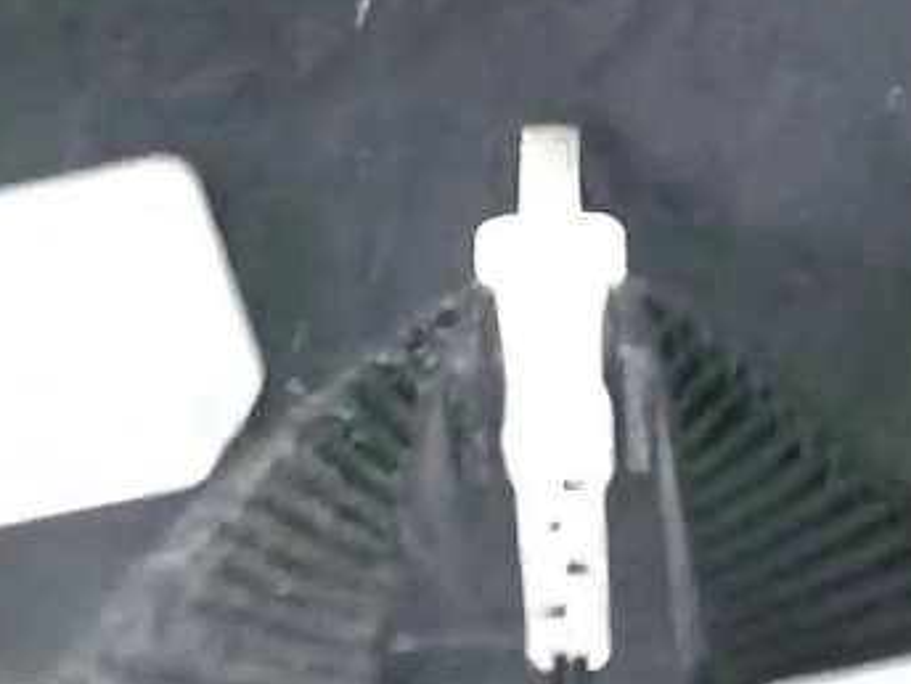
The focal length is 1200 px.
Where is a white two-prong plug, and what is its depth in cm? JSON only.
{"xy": [552, 345], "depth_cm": 12.1}
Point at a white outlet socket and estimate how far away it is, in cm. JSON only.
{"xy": [19, 345], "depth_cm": 13.3}
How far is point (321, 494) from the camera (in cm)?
9.6
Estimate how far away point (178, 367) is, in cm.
13.5
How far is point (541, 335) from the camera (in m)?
0.12
